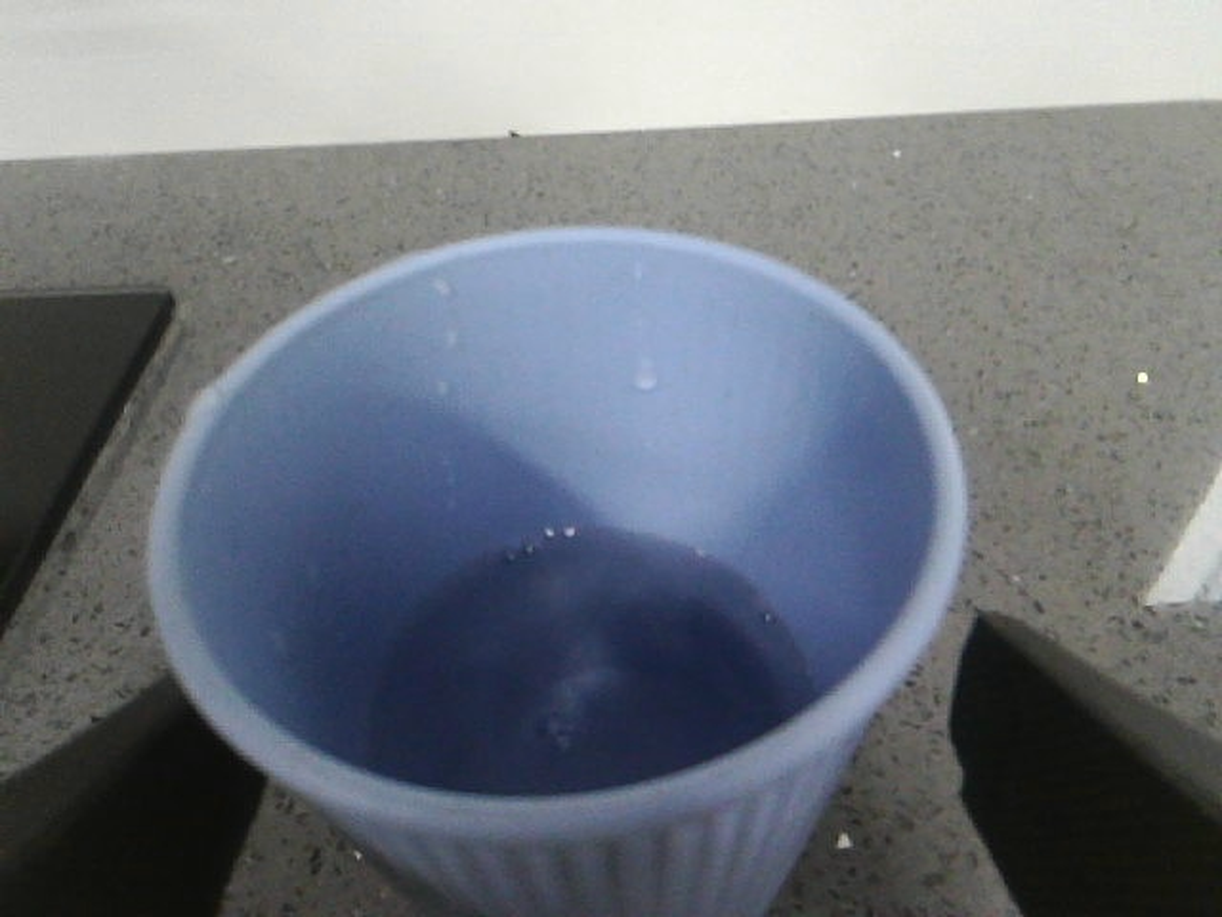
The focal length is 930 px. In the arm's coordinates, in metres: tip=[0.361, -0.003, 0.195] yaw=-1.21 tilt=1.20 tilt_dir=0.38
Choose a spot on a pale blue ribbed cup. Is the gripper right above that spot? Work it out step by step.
Pale blue ribbed cup: pixel (659, 383)
Spot straight below the gripper: (634, 781)
Gap right in the picture ≈ 0.008 m
Gap up in the picture ≈ 0.038 m
Picture right, in the arm's axes = (cos(yaw), sin(yaw)) = (cos(-1.21), sin(-1.21)) = (0.353, -0.936)
Picture up, in the arm's axes = (-sin(yaw), cos(yaw)) = (0.936, 0.353)
Move = gap right × picture right + gap up × picture up = 0.008 × (0.353, -0.936) + 0.038 × (0.936, 0.353) = (0.038, 0.006) m
Target = tip + move = (0.361, -0.003) + (0.038, 0.006) = (0.399, 0.003) m
Distance to move = √(0.038² + 0.006²) = 0.038 m
Lined up (within 0.02 m)? 0.038 ≥ 0.02, so no
